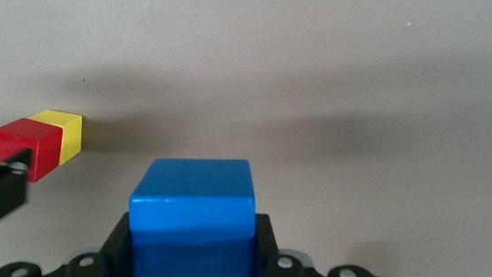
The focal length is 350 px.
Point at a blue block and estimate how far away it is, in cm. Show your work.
Pixel: (193, 231)
Opposite edges: (131, 235), (254, 235)
Span in pixels = 254 − 131 = 123 px
True span ≈ 4.8 cm
Depth = focal length × true span / span in pixels = 350 × 4.8 / 123 = 13.7 cm
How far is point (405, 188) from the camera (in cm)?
42.7
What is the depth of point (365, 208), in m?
0.44
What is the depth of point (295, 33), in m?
0.40
